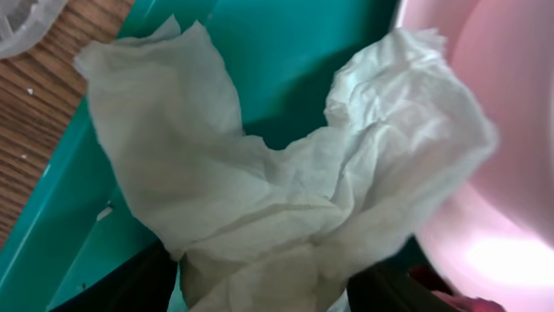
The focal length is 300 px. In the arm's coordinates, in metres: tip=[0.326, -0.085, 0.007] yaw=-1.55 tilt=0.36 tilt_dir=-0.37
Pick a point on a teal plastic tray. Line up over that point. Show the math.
Teal plastic tray: at (289, 28)
Spot straight below the gripper: (259, 253)
Offset right in the image ~ 0.012 m
Offset up in the image ~ 0.073 m
Image right, in the arm's axes = (cos(yaw), sin(yaw)) = (cos(-1.55), sin(-1.55)) = (0.021, -1.000)
Image up, in the arm's axes = (-sin(yaw), cos(yaw)) = (1.000, 0.021)
Move = offset right * image right + offset up * image up = 0.012 * (0.021, -1.000) + 0.073 * (1.000, 0.021) = (0.073, -0.010) m
Goal = tip + move = (0.326, -0.085) + (0.073, -0.010) = (0.399, -0.095) m
Length of the move = sqrt(0.073**2 + (-0.010)**2) = 0.074 m
Lined up already (within 0.02 m)? 0.074 >= 0.02, so no
